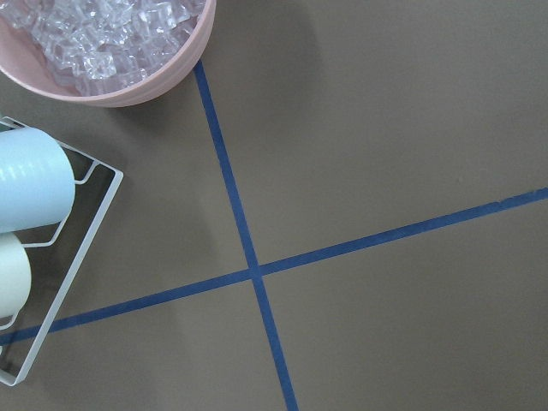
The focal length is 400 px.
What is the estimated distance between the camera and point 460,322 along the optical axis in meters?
0.360

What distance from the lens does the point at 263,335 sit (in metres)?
0.369

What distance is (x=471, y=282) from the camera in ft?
1.185

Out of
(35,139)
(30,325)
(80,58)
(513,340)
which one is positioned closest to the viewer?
(35,139)

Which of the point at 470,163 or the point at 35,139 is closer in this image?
the point at 35,139

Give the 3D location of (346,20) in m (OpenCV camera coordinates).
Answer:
(0.069, -0.180, 0.384)

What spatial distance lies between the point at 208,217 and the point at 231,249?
0.123 feet

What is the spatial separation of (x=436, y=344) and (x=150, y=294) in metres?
0.268

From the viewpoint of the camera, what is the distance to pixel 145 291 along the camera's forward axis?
379 millimetres

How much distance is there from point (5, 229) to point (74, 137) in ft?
0.471

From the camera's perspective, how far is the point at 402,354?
0.361 metres

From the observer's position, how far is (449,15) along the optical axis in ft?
1.240

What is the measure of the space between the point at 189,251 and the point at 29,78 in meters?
0.192

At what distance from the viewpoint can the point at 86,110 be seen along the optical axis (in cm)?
39.3

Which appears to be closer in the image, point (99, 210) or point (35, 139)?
point (35, 139)

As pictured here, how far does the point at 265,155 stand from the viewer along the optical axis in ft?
1.247

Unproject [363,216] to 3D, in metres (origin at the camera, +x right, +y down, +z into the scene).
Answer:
(0.083, 0.008, 0.371)

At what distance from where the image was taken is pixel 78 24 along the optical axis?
1.095 feet

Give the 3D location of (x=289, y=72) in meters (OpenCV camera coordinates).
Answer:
(0.015, -0.131, 0.384)

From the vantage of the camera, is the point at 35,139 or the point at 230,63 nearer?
the point at 35,139

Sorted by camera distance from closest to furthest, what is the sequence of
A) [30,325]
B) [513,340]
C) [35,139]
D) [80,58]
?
[35,139] → [80,58] → [513,340] → [30,325]

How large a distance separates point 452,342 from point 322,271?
5.19 inches

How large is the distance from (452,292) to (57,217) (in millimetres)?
338
